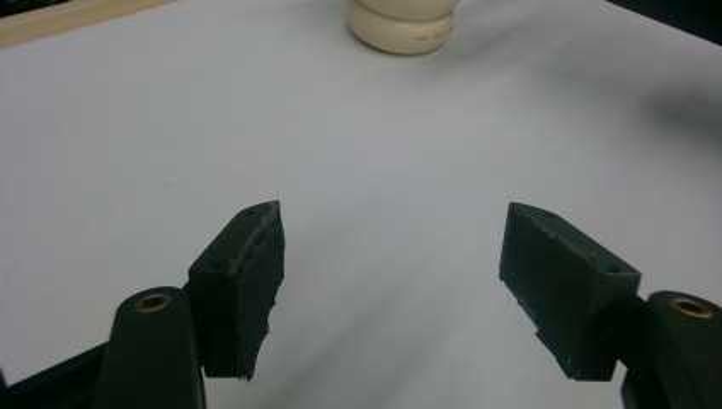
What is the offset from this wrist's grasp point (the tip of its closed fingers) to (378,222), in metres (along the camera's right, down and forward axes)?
(0.001, 0.005, 0.110)

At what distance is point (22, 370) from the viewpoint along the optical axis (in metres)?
0.157

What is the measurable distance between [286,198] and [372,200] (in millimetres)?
53

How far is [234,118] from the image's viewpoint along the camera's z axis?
0.869 ft

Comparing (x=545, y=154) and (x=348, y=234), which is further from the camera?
(x=545, y=154)

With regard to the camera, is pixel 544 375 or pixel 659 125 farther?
pixel 659 125

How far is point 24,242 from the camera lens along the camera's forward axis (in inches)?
7.56

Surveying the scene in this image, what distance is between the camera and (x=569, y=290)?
0.076 meters

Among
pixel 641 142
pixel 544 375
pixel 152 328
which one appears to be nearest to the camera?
pixel 152 328

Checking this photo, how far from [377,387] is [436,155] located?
158 mm

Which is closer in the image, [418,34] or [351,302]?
[351,302]

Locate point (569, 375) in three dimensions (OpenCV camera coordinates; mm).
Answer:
(43, 35, 75)

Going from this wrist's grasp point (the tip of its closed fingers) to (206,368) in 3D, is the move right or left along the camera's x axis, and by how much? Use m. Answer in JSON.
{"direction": "left", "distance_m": 0.041}

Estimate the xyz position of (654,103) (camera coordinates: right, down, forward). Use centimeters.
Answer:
(27.0, -9.2, 33.4)

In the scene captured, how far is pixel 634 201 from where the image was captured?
256mm

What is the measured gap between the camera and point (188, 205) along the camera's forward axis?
0.710 ft

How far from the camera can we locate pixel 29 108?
0.828ft

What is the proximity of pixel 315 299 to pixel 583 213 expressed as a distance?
0.608 ft

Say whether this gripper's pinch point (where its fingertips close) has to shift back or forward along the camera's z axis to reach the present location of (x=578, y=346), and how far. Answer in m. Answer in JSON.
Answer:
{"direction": "back", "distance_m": 0.039}

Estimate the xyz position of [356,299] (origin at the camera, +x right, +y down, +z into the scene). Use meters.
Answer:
(-0.001, 0.050, 0.192)

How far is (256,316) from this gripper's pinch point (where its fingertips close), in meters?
0.050

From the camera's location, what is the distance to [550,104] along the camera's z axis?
0.315 metres

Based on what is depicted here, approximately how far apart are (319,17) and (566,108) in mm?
244

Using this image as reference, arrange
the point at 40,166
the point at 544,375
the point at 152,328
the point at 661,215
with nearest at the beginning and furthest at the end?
1. the point at 152,328
2. the point at 544,375
3. the point at 40,166
4. the point at 661,215

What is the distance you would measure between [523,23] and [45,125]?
44.3cm

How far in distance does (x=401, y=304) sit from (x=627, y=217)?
174mm

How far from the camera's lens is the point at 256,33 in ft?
1.101
